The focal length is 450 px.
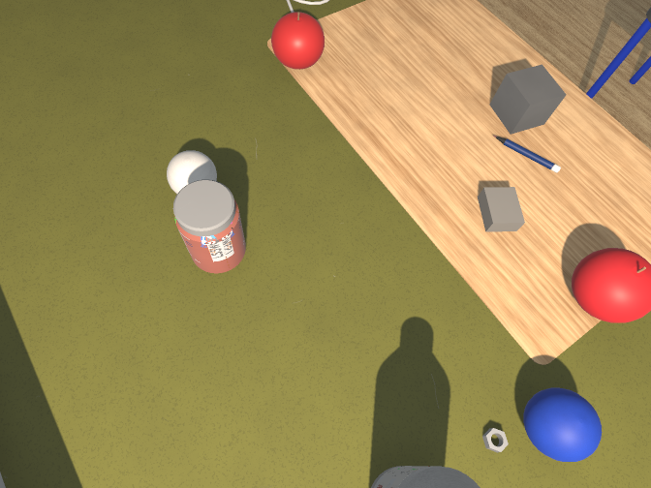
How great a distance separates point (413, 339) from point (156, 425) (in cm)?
27.4

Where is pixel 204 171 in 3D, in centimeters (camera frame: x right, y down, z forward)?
(-13.7, -8.2, 50.8)

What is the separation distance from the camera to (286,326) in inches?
19.11

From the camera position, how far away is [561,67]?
187.6 cm

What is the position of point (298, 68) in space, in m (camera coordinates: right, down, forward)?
(-0.038, -0.247, 0.631)

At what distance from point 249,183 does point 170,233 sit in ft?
0.371

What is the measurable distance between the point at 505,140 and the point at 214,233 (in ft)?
1.364

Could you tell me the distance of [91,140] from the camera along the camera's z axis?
573 mm

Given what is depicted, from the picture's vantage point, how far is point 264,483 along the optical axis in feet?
1.373

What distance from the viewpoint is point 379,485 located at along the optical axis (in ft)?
1.291

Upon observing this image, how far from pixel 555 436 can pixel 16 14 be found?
877mm

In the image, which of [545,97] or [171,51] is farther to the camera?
[171,51]

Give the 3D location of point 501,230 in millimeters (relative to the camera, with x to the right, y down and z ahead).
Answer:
(216, -16, 554)

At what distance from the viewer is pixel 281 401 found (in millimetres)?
451

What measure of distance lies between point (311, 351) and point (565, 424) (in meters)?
0.244

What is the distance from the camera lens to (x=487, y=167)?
0.599 meters

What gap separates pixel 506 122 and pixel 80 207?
564 mm

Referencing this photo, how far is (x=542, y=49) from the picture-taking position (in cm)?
191.6

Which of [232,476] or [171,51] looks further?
[171,51]

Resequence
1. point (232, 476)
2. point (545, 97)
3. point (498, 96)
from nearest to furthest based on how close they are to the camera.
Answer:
point (232, 476)
point (545, 97)
point (498, 96)

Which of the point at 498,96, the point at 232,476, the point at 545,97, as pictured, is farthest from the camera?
the point at 498,96

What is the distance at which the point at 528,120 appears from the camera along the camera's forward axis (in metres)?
0.611
